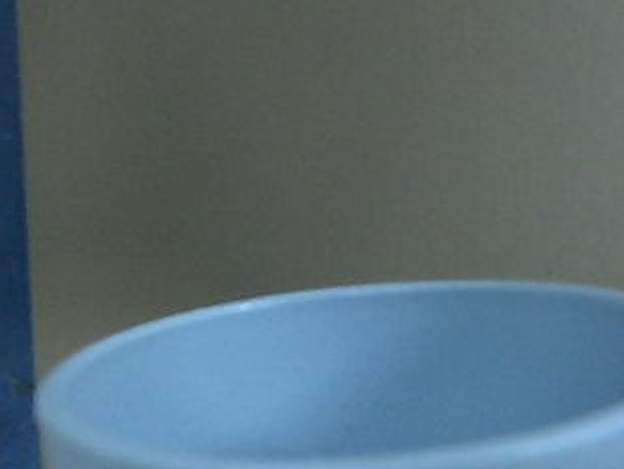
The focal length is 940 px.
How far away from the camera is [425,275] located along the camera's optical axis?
18.7cm

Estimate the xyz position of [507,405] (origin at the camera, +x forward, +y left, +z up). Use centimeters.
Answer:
(15.9, -3.3, -2.9)

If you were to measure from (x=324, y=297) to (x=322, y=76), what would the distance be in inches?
1.74

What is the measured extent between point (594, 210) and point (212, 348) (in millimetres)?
83

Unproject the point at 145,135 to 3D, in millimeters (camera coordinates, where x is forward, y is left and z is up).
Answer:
(182, 32, 19)

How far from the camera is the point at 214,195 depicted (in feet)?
0.599

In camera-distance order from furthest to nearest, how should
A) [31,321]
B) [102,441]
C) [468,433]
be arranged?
[31,321]
[468,433]
[102,441]

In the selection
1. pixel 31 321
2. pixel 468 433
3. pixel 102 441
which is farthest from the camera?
pixel 31 321

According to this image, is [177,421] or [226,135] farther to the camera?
[226,135]

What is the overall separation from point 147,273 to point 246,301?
2.0cm

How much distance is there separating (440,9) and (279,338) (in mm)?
74

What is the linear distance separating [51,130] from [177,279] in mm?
36

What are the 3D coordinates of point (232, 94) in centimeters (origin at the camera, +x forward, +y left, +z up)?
(18.5, 1.5, 2.7)

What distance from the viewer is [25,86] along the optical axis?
17.9 cm

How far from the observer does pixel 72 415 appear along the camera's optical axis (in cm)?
15.5

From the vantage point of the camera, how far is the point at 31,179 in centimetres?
17.8

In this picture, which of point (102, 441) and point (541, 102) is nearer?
point (102, 441)

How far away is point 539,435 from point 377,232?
67 millimetres

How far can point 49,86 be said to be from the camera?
180 mm

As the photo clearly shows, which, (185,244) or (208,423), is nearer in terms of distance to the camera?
(208,423)

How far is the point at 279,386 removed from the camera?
16.2cm

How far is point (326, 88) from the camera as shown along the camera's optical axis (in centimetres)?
18.8

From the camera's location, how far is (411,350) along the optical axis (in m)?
0.166
